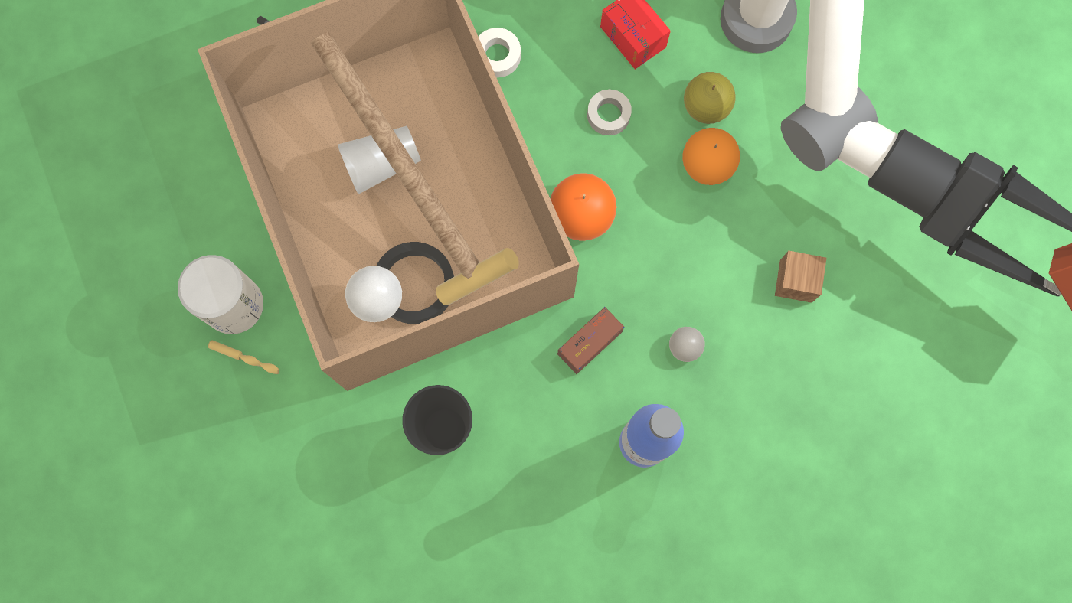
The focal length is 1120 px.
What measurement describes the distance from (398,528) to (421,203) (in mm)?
386

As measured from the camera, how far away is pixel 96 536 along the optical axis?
52.35 inches

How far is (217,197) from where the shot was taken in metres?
1.417

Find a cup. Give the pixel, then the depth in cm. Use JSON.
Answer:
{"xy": [371, 159], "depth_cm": 136.2}

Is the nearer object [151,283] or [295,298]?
[295,298]

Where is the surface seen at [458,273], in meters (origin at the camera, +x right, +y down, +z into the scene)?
(-0.096, -0.035, 1.394)

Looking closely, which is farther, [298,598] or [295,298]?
[298,598]

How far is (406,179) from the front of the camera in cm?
129.1

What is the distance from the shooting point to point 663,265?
4.592ft

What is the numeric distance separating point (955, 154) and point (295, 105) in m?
0.846

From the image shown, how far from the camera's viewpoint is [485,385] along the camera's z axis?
1368 mm

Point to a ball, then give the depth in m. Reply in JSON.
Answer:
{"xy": [687, 343], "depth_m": 1.336}

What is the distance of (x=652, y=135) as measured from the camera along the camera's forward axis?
143.5 cm

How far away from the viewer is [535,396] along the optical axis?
4.479ft

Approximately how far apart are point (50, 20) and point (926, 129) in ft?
3.757

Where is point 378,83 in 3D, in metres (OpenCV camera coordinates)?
(-0.203, -0.282, 1.447)

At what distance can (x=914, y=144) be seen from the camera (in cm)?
121.2

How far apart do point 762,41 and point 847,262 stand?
0.300 m
